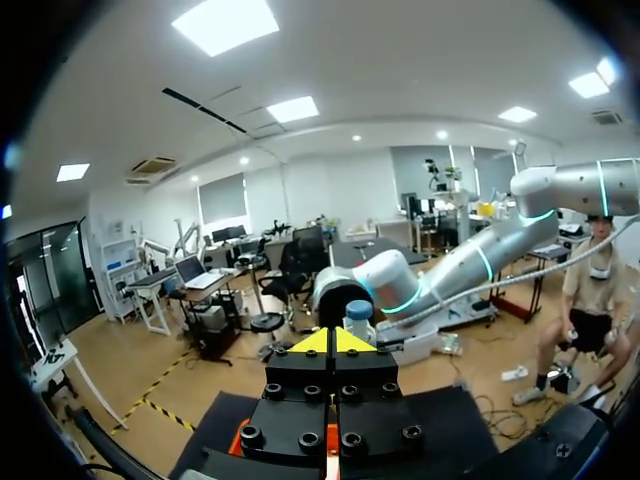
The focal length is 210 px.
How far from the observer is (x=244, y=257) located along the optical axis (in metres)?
2.198

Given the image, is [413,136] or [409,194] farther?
[409,194]

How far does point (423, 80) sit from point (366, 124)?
138.7cm

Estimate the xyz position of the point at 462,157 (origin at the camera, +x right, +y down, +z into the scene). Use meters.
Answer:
(3.457, -2.419, 4.393)

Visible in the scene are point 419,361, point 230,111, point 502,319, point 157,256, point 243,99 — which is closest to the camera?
point 419,361

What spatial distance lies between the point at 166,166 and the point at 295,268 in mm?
3184

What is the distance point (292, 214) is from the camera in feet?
16.510

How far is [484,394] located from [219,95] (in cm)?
340.3

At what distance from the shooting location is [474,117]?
98.87 inches

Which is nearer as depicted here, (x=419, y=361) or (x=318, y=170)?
(x=419, y=361)

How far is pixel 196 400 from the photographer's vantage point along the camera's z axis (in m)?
1.099

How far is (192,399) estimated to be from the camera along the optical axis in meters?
1.101

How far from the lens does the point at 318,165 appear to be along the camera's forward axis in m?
4.741

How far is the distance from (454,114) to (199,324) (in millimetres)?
4791

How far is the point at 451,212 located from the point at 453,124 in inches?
78.47

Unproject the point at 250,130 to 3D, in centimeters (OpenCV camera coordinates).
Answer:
(-122.7, -183.7, 272.9)

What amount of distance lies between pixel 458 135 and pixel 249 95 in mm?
4100

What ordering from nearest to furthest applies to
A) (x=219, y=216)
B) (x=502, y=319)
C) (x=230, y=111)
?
(x=502, y=319) < (x=230, y=111) < (x=219, y=216)

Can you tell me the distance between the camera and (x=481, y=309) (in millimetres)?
1679

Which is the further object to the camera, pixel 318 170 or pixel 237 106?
pixel 318 170

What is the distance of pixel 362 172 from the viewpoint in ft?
15.476

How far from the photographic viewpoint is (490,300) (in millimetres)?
1872

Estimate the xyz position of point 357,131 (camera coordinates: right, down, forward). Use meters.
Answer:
(0.485, -2.112, 3.352)
